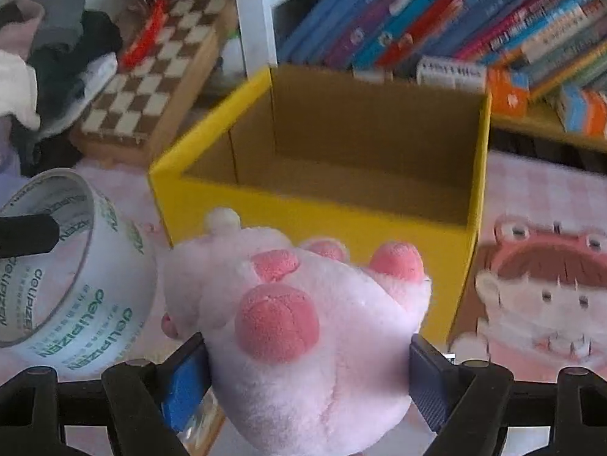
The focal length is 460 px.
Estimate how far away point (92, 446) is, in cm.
28.2
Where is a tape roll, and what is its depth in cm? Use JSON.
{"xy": [80, 281], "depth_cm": 14.3}
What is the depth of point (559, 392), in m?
0.07
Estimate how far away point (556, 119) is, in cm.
51.3
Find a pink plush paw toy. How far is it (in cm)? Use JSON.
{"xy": [301, 335], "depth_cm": 10.5}
